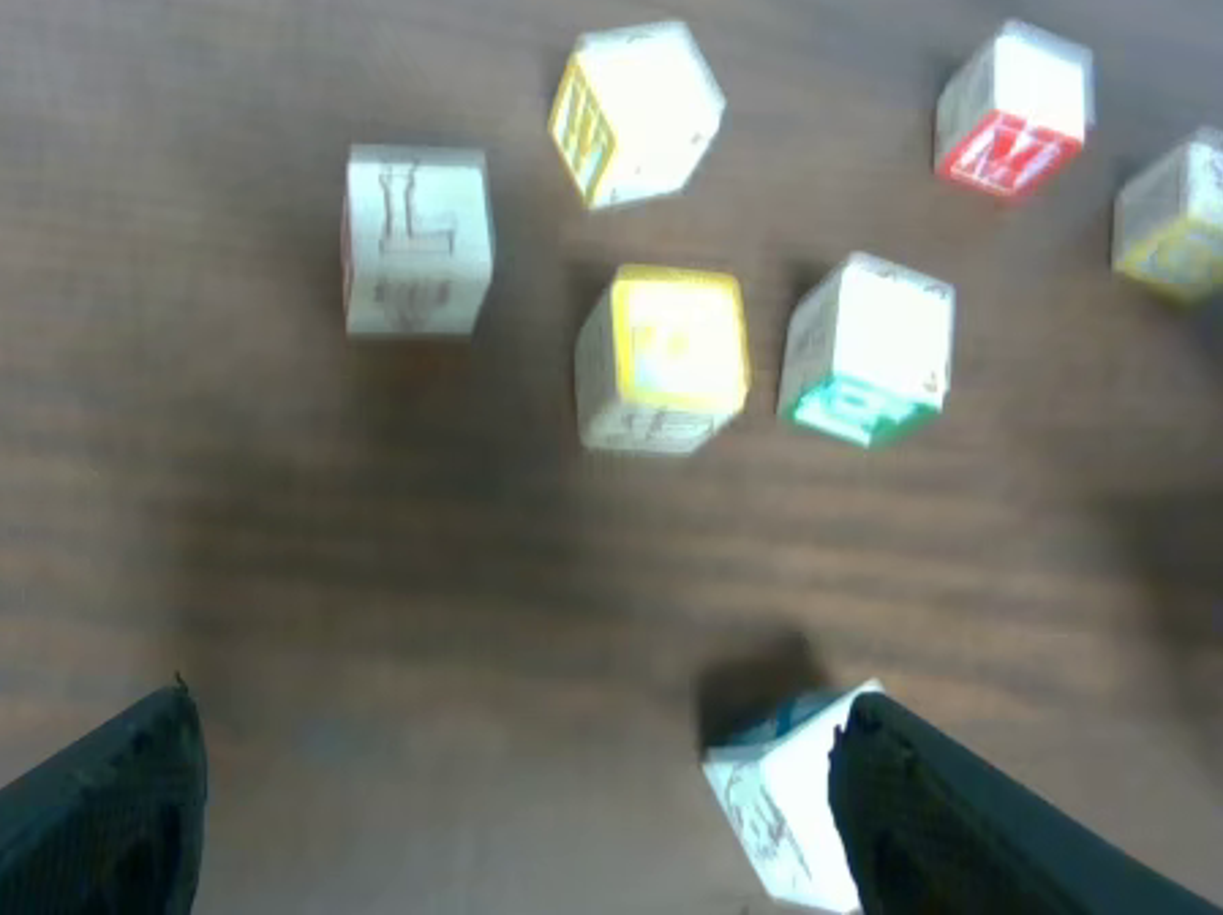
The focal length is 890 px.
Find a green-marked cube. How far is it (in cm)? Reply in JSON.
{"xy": [870, 330], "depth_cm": 21.6}
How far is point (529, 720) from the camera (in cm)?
19.1
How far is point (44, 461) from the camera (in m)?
0.19
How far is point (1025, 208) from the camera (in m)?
0.29
